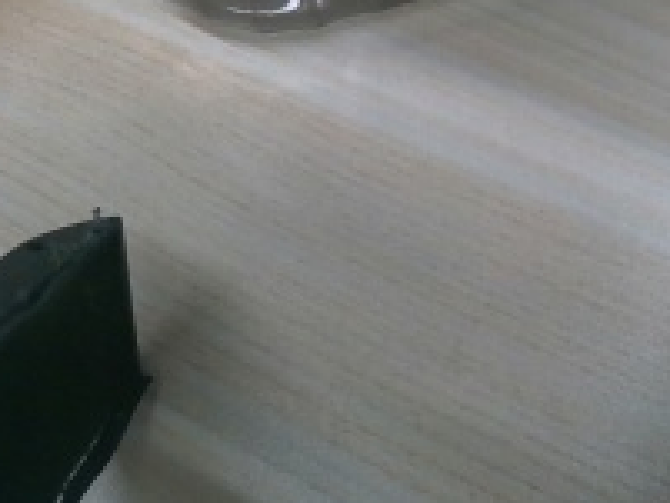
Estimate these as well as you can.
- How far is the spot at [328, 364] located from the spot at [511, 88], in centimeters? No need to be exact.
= 5
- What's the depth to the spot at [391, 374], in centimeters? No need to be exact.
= 10
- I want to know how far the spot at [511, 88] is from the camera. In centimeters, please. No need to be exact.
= 12
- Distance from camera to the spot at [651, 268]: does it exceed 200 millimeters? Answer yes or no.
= No.
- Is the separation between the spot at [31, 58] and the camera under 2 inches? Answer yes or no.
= No.
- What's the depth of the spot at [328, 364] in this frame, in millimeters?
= 100
